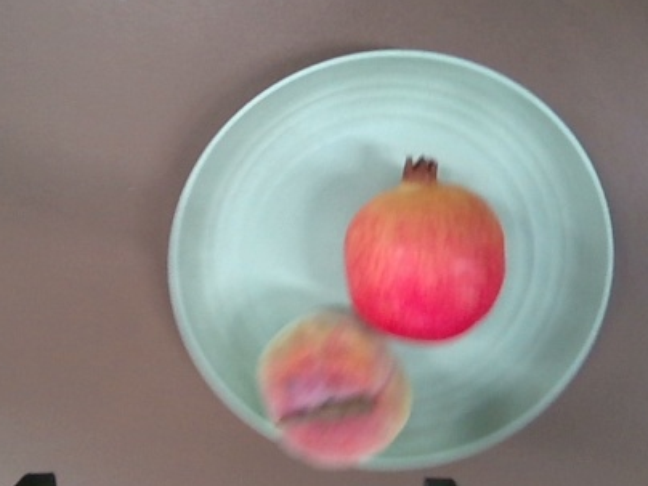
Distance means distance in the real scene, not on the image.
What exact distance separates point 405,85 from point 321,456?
191mm

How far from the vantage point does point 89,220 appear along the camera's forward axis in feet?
1.122

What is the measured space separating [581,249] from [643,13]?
0.380 ft

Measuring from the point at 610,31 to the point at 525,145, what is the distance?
6.6 cm

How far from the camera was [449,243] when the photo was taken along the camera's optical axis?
273 mm

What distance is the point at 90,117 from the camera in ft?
1.072

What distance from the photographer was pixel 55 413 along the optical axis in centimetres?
37.7

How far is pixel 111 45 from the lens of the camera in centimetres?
31.7

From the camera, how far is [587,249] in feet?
1.057

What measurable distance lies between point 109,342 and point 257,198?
0.423 ft

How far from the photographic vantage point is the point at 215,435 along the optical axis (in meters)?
0.377

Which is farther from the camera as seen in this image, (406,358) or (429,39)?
(406,358)

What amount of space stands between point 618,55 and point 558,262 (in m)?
0.105

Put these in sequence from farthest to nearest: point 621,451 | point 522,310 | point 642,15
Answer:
point 621,451 → point 522,310 → point 642,15

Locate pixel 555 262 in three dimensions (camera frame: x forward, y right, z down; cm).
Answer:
(33.1, 12.1, 1.0)

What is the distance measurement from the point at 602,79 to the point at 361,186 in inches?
5.07

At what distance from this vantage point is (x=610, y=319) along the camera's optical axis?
0.348 meters

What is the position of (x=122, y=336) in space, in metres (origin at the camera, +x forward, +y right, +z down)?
(0.360, -0.120, 0.055)

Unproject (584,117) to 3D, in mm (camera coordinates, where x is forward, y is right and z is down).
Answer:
(321, 130, -62)

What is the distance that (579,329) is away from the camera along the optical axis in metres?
0.331

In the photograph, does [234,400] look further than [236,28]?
Yes

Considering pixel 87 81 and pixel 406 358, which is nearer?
pixel 87 81

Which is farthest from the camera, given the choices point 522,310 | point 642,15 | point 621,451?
point 621,451
